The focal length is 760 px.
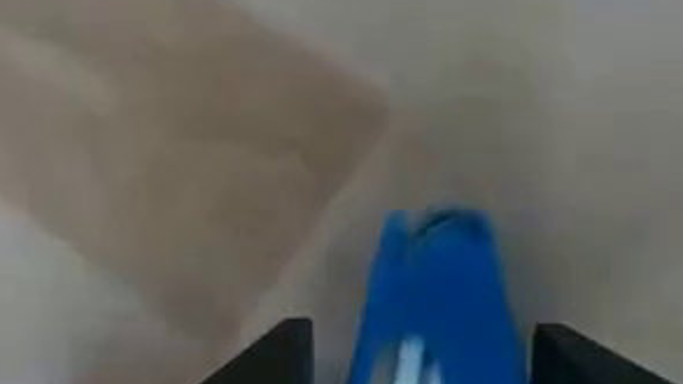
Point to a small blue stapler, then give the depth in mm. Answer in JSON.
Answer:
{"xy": [420, 354], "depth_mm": 109}

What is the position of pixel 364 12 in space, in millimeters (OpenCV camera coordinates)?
(3, -24, 103)

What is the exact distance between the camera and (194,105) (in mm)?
109

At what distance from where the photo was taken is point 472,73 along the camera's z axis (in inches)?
4.05

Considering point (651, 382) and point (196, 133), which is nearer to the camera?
point (651, 382)

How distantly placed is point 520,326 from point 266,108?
4.9cm

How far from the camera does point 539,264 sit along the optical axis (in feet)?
0.36

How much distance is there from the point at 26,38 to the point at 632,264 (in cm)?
9.2

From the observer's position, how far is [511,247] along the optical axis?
10.9 centimetres

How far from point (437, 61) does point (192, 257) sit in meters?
0.05

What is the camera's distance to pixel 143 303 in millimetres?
118

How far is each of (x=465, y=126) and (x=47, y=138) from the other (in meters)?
0.06

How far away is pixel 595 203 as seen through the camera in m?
0.10

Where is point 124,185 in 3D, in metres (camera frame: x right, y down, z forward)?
(-0.032, -0.001, 0.113)

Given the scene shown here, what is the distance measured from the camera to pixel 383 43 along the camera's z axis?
10.3cm

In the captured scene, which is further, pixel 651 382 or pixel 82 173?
pixel 82 173

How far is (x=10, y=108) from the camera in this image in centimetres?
11.3

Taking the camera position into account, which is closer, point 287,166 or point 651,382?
point 651,382
